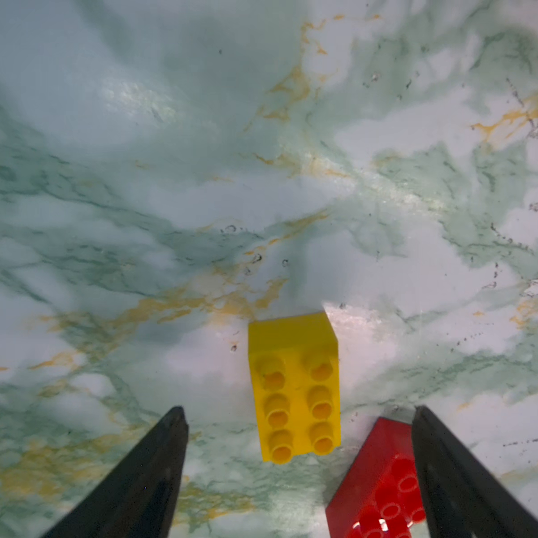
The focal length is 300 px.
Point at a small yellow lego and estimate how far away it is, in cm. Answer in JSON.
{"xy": [292, 344], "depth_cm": 10.8}
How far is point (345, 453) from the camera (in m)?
0.154
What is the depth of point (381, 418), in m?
0.149
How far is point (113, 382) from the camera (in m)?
0.121
